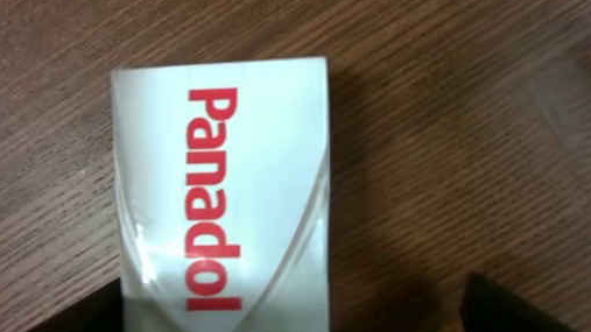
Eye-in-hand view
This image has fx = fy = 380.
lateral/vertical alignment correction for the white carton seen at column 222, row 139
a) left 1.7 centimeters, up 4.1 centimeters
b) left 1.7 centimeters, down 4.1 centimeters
a

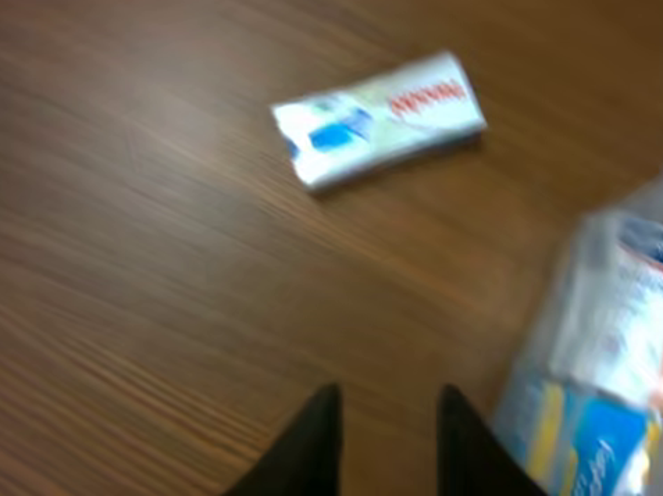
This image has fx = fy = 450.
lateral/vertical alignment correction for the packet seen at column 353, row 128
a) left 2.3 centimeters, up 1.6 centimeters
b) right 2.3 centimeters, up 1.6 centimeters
a

